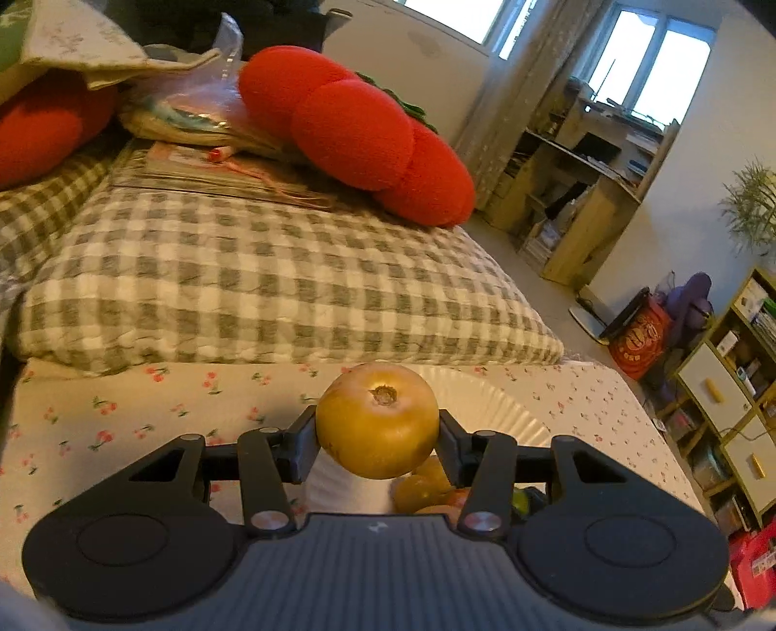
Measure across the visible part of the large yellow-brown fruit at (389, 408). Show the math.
Real span ≈ 4.5 cm
Opposite edges: (342, 467), (418, 374)
Span in the image = sqrt((418 - 342)^2 + (467 - 374)^2) = 120 px
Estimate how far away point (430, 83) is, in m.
1.851
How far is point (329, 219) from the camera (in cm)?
35.5
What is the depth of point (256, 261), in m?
0.262
